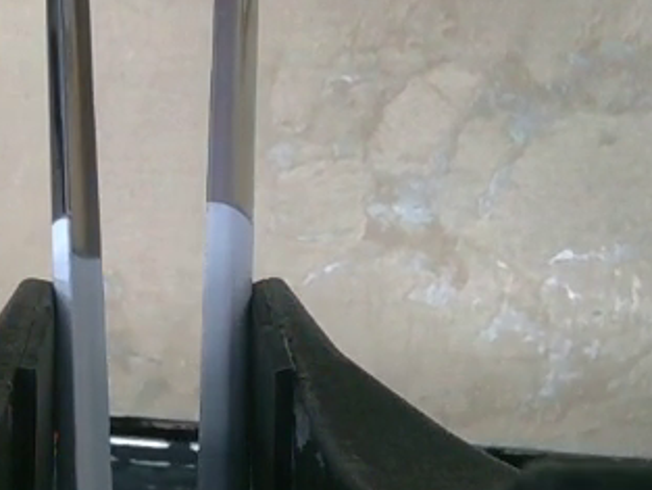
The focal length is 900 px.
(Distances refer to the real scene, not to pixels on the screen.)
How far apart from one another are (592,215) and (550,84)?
44 millimetres

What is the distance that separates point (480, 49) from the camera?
0.297m

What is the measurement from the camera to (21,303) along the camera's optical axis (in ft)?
0.410

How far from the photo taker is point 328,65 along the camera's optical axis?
12.01 inches

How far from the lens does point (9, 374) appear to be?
0.097m

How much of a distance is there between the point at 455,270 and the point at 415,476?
245 mm

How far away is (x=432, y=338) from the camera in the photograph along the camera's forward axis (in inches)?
12.84

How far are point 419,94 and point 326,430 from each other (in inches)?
8.96

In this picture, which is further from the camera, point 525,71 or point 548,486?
point 525,71

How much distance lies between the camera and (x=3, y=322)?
0.118 meters

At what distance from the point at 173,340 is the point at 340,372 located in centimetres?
24.4

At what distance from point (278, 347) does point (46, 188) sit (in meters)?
0.241

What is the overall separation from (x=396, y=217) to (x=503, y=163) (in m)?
0.039

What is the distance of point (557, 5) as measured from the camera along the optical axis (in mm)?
290

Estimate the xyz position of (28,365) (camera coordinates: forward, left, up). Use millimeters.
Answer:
(101, 35, -14)

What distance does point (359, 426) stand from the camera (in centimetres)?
9.0

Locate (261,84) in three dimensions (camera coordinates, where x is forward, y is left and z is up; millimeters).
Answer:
(310, 23, 55)

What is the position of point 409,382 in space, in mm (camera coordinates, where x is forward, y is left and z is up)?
(332, -28, -48)

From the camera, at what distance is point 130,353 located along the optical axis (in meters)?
0.346
